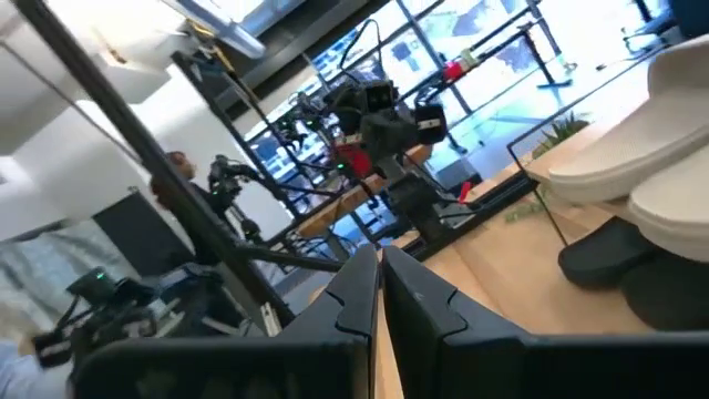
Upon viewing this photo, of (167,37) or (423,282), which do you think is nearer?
(423,282)

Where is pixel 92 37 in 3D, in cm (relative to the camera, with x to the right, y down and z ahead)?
(-197.1, -123.1, 269.4)

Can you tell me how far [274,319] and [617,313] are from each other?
1.940ft

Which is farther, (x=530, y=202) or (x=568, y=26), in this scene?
(x=568, y=26)

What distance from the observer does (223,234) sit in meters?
0.718

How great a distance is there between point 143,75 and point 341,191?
8.253ft

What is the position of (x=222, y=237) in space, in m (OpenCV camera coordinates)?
(-0.261, 0.074, 0.716)

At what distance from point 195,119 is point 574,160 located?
379.3cm

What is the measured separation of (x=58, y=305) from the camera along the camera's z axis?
250.9 centimetres

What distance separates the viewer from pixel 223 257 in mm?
725

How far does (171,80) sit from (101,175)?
1.140 m

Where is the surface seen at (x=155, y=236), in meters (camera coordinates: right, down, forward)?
(-1.881, 0.345, 3.410)

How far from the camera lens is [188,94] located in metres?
3.552

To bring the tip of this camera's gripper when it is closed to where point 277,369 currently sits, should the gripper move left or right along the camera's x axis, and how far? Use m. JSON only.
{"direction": "left", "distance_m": 0.018}

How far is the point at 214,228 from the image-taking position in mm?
708

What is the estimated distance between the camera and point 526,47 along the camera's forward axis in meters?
3.900

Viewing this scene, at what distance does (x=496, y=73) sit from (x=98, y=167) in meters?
4.200

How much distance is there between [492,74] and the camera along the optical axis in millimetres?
3937

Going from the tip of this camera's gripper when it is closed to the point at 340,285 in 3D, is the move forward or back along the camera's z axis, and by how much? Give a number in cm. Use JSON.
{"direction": "back", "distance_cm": 3.2}

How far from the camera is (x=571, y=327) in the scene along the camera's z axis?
38.9 cm

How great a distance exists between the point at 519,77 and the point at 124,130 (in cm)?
417.8

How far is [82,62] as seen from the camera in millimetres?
600

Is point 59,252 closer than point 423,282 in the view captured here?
No

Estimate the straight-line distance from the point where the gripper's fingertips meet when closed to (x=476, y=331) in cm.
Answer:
5.1

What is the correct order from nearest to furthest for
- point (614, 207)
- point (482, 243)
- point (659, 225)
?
1. point (659, 225)
2. point (614, 207)
3. point (482, 243)

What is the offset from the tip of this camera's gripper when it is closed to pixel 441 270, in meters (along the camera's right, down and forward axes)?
(0.149, 0.110, 0.548)

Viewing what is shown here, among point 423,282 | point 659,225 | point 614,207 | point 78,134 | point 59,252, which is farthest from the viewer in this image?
point 78,134
